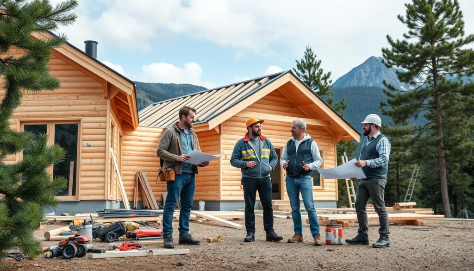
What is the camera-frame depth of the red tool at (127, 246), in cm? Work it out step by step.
Edge pixels: (117, 247), (140, 245)
True span across the view ~ 29.7 cm
Span in the image = sqrt((140 - 117)**2 + (247 - 245)**2) = 23 px
Focal length ~ 450 px
Depth = focal length * true span / span in the image = 450 * 29.7 / 23 = 581.1 cm
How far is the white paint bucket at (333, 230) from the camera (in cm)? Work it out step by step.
Edge pixels: (334, 219), (334, 245)
True span across the view ~ 37.7 cm
Span in the image = 245 - 219 = 26 px
Depth = focal length * true span / span in the image = 450 * 37.7 / 26 = 652.5 cm
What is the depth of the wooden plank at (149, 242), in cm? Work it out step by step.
Edge pixels: (139, 242), (163, 242)
True span across the view ~ 35.5 cm
Span in the image = 163 - 139 = 24 px
Depth = focal length * true span / span in the image = 450 * 35.5 / 24 = 665.6 cm
